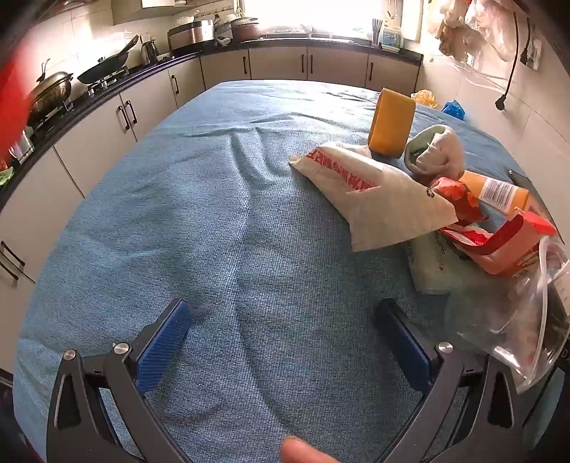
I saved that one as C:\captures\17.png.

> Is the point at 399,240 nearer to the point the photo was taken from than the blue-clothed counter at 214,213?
yes
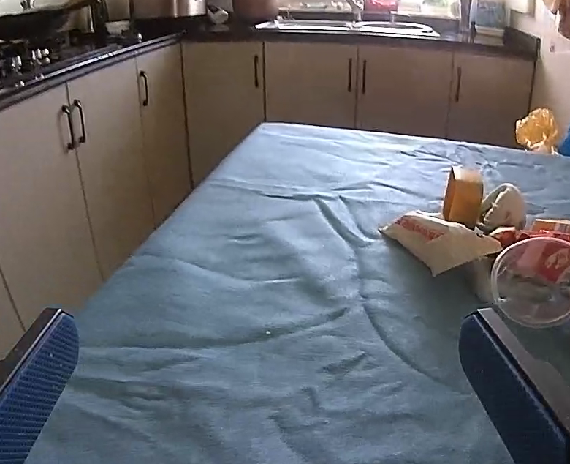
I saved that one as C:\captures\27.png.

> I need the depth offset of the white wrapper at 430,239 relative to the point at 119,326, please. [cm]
6.6
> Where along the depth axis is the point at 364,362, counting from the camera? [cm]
31.2
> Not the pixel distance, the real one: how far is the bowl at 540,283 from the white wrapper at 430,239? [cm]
11.0
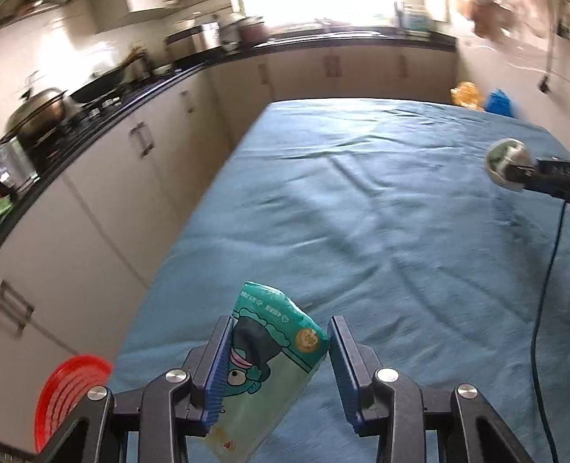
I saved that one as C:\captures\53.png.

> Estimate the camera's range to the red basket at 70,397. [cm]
25.3
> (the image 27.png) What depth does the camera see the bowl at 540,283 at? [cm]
33.6
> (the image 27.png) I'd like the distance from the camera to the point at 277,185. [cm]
56.0
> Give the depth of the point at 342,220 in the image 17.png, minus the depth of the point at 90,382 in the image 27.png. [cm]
-13.5
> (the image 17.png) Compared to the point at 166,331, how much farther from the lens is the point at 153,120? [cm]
77.8
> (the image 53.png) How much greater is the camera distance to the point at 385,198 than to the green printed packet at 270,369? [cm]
18.5
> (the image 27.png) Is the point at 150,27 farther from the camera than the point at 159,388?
yes
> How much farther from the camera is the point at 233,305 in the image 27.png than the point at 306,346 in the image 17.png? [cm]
26.4
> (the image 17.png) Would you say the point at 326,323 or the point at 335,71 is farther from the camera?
point at 335,71
